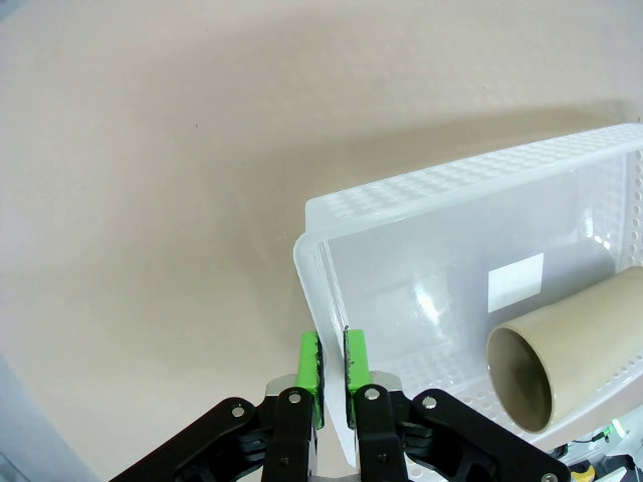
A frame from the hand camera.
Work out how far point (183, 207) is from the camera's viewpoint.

Approx. 9.0 inches.

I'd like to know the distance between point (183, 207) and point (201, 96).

Approx. 2.9 inches.

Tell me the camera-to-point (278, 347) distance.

Approx. 10.8 inches.

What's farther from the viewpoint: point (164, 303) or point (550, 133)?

Point (164, 303).

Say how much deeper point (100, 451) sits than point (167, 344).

Approx. 2.9 inches.

